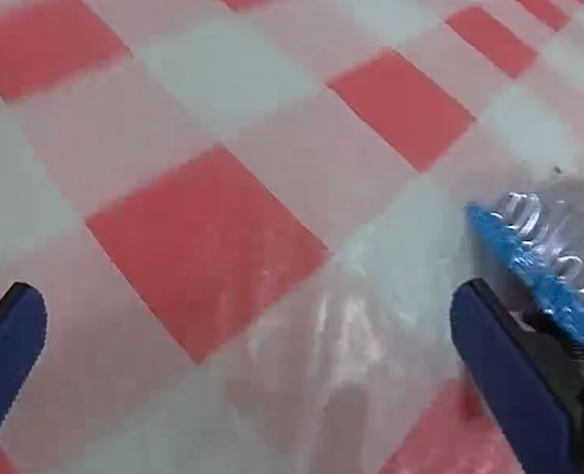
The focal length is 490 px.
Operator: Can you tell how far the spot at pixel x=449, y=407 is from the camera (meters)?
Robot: roughly 0.144 meters
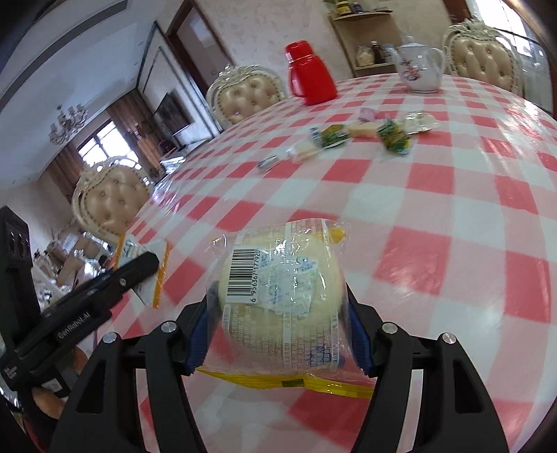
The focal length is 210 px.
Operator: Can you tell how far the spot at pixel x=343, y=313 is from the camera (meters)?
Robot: roughly 0.085 meters
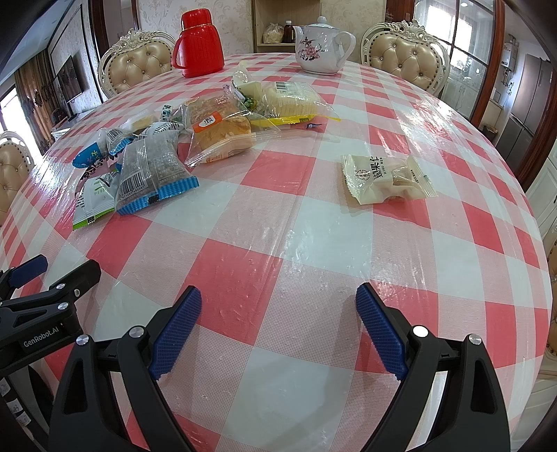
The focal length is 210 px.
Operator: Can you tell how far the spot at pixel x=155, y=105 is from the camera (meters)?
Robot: roughly 0.341 meters
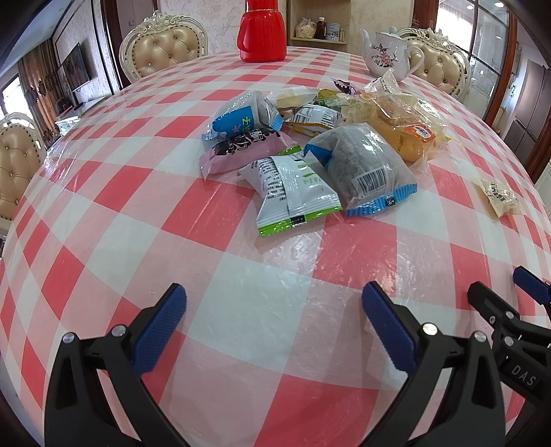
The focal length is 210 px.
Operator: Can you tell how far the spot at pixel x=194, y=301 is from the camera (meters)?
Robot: roughly 0.110 meters
